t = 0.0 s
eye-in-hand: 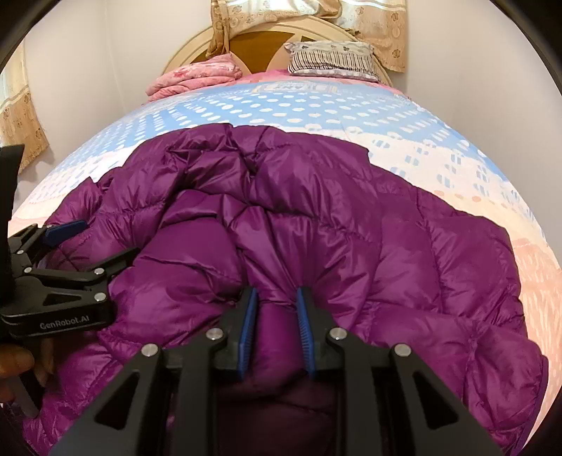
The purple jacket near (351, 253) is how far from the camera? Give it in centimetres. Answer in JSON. {"result_cm": 11.5}
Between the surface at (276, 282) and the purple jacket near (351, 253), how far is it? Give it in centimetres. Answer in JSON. {"result_cm": 4.5}
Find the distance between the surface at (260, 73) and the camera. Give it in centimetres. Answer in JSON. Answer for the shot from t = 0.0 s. {"result_cm": 110.8}
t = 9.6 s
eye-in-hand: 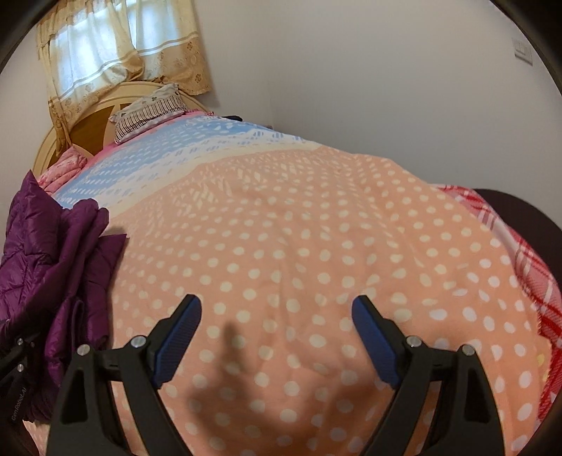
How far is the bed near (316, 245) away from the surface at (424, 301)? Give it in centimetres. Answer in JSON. {"result_cm": 10.1}
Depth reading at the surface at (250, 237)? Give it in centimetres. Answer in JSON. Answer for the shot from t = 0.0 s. {"result_cm": 12.8}
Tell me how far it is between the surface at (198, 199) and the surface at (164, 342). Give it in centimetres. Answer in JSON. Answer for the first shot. {"result_cm": 10.0}
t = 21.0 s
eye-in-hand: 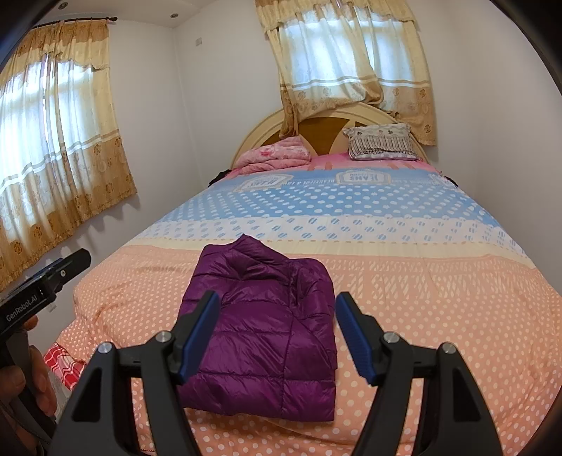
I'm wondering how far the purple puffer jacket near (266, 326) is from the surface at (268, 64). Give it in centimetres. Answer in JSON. {"result_cm": 215.7}
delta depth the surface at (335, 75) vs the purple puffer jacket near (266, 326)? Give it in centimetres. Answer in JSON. {"result_cm": 112.1}
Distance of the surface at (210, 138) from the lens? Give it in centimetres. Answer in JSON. {"result_cm": 211.1}
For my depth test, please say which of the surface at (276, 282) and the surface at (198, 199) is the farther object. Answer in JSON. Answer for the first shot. {"result": "surface at (198, 199)"}
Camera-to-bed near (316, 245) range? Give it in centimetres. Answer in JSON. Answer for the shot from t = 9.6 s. {"result_cm": 18.2}
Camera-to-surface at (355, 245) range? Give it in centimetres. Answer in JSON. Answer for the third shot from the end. {"result_cm": 11.7}
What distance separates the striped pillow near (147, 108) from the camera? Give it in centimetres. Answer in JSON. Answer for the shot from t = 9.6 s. {"result_cm": 114.5}
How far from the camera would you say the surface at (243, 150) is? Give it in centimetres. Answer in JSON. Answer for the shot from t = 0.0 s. {"result_cm": 16.5}
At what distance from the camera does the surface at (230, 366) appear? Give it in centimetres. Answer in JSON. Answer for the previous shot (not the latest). {"result_cm": 11.7}
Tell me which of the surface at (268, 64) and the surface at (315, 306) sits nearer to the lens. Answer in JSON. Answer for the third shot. {"result": "surface at (315, 306)"}
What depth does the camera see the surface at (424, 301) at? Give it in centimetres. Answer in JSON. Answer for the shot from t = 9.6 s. {"result_cm": 11.1}
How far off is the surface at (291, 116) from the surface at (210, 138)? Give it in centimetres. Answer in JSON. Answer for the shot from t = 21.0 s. {"result_cm": 95.8}
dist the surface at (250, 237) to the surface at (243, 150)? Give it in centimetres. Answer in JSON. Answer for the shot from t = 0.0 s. {"result_cm": 8.2}
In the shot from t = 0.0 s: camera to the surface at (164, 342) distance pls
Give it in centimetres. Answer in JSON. {"result_cm": 8.2}
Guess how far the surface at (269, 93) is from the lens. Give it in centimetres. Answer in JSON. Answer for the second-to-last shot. {"result_cm": 164.0}
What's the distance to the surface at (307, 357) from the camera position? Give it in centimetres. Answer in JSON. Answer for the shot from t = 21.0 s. {"result_cm": 22.0}
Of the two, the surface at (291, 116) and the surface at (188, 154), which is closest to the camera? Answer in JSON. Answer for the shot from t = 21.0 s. {"result": "surface at (291, 116)"}
